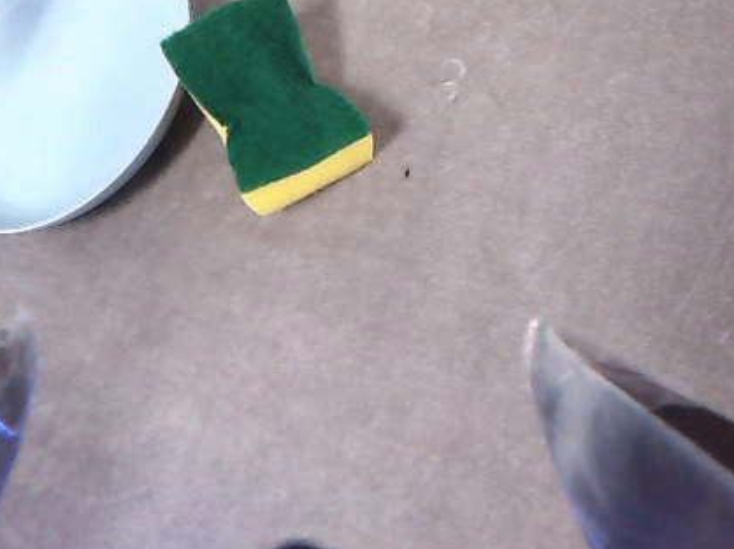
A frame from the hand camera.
Prompt: What forward advance puts the fingertips level with the plate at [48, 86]?
Response: 37.0 cm

Prompt: How far left or right should I steer the arm to line up with the sponge?
Response: right: 0.3 cm

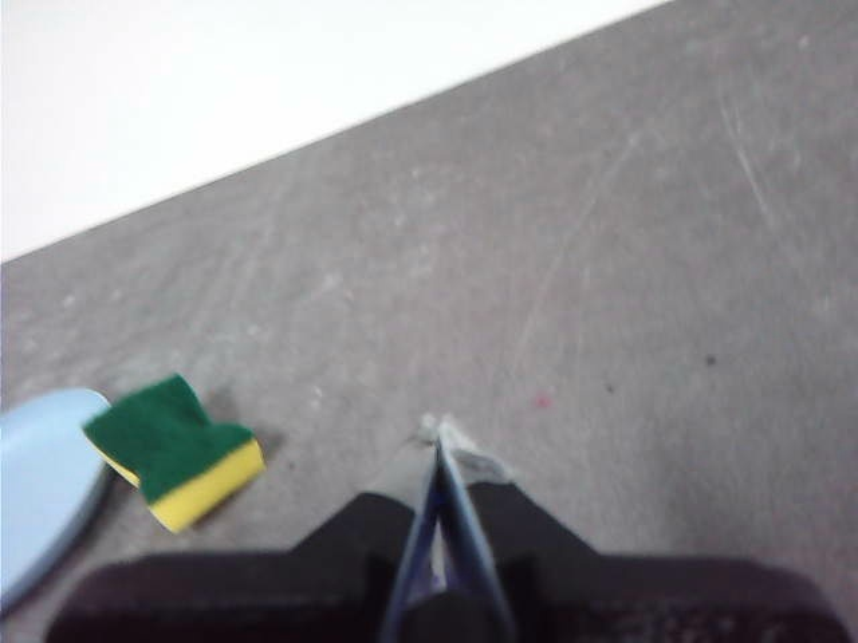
Prompt: What forward advance puts the fingertips level with the sponge?
Response: 21.7 cm

Prompt: How far left or right should I steer the arm to line up with the sponge?
Response: left: 17.4 cm

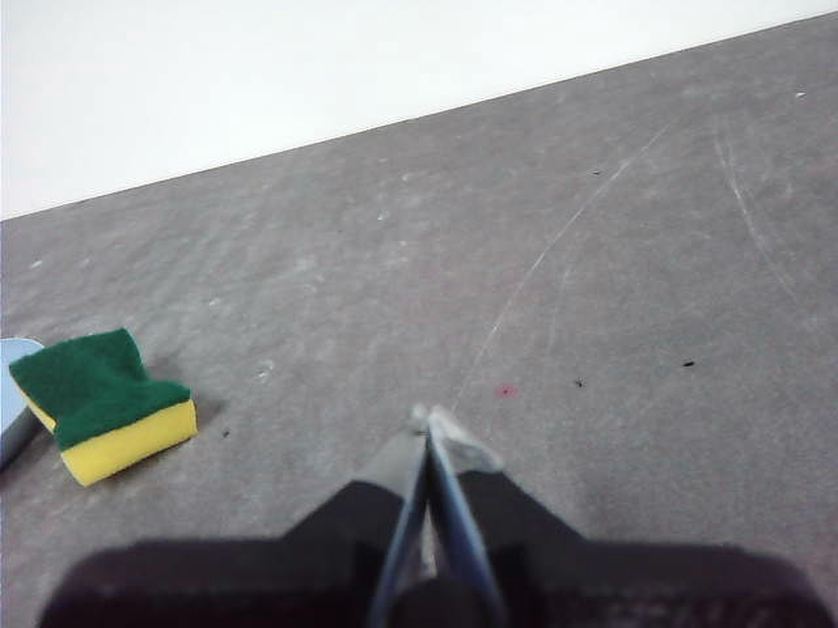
Prompt: What forward advance puts the fingertips level with the sponge?
Response: 16.5 cm

Prompt: How far left or right should I steer the arm to line up with the sponge?
Response: left: 16.8 cm

